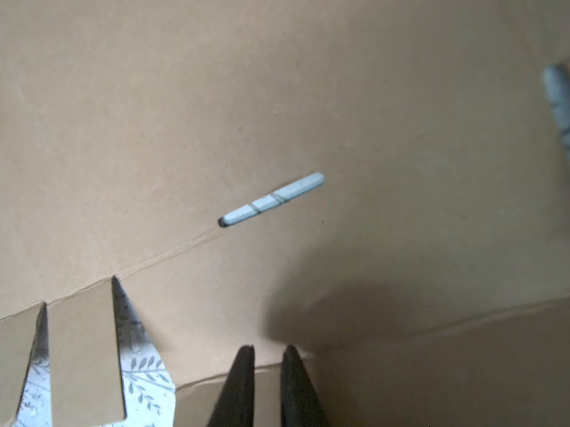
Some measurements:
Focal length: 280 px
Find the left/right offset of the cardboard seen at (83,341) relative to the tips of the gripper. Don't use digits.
three inches to the left

